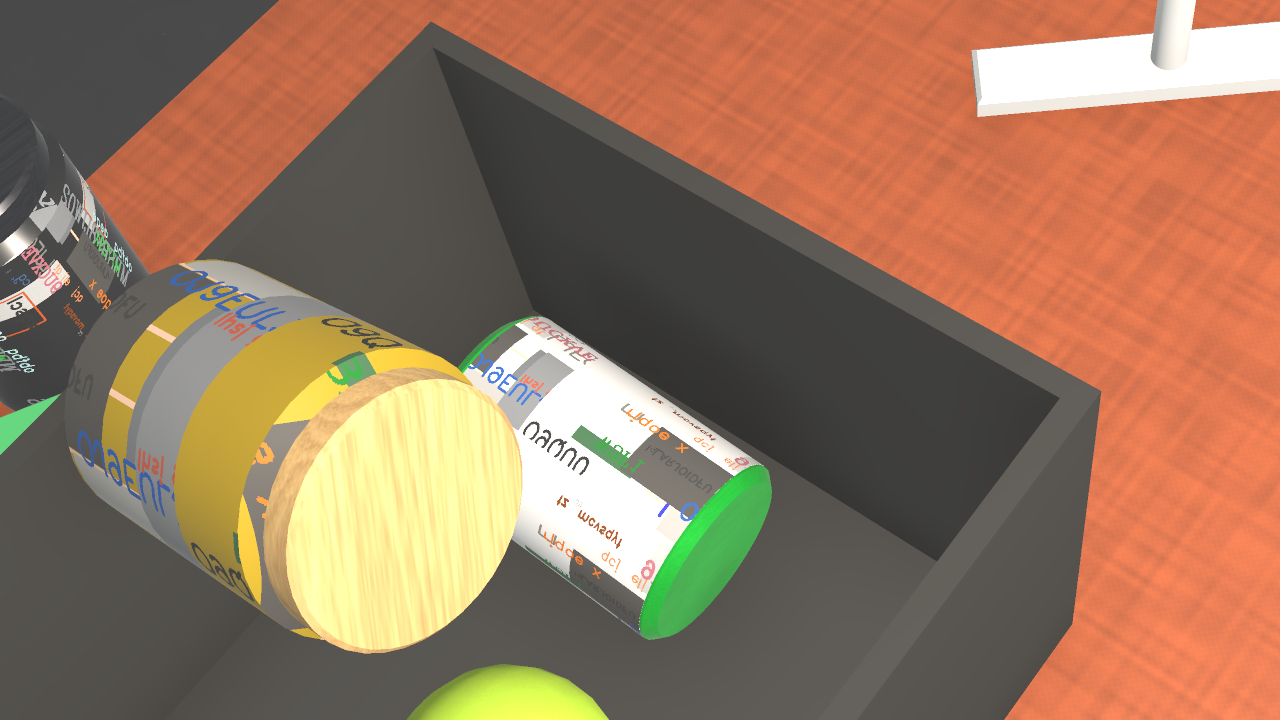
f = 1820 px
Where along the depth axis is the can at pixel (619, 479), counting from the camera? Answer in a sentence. That's 623mm.
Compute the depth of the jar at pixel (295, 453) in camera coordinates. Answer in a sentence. It's about 481mm away.
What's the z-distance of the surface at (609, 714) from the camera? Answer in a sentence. I'd say 661mm.
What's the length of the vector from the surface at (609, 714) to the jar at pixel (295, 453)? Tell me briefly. 223mm or so.
